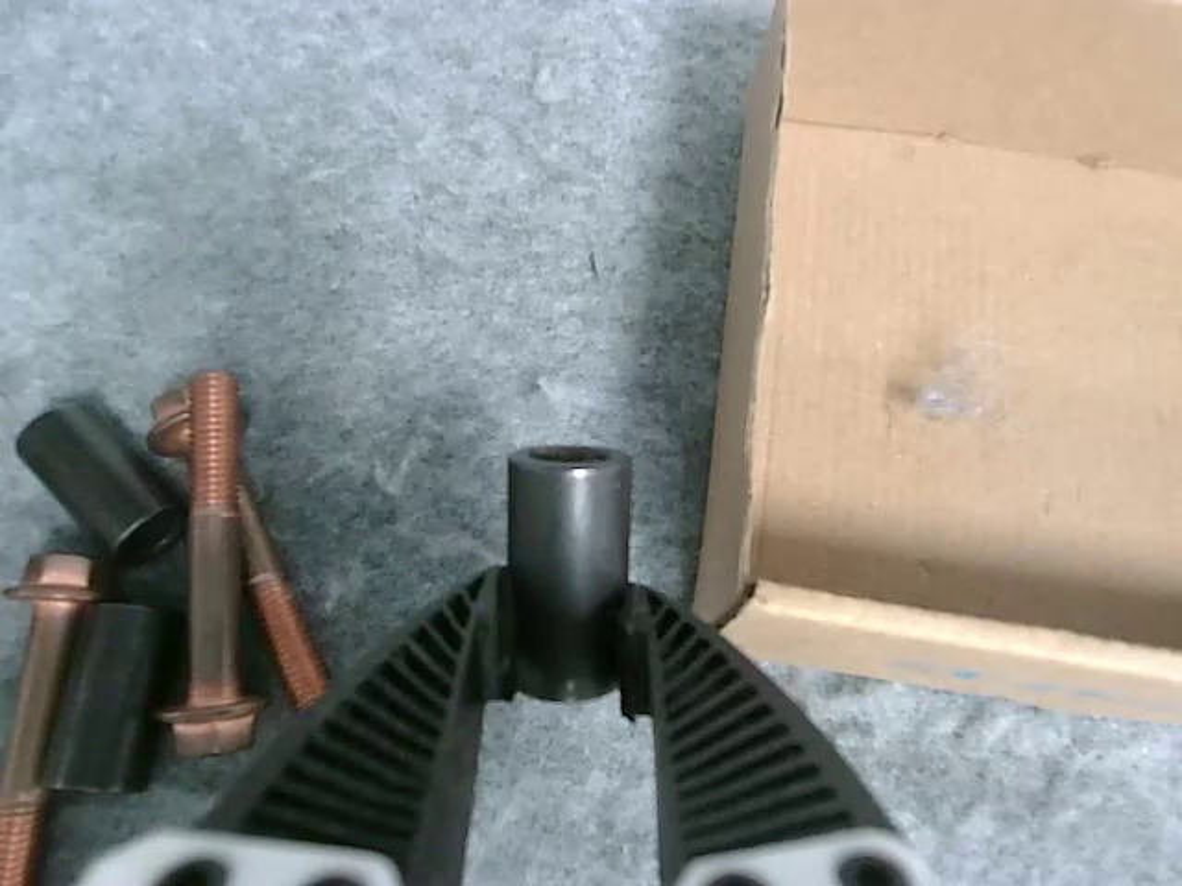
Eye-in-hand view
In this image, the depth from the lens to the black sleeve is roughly 12.2 centimetres.
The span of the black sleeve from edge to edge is 1.7 centimetres.
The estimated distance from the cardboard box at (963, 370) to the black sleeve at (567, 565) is 12.5 centimetres.
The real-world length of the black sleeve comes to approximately 3.9 centimetres.
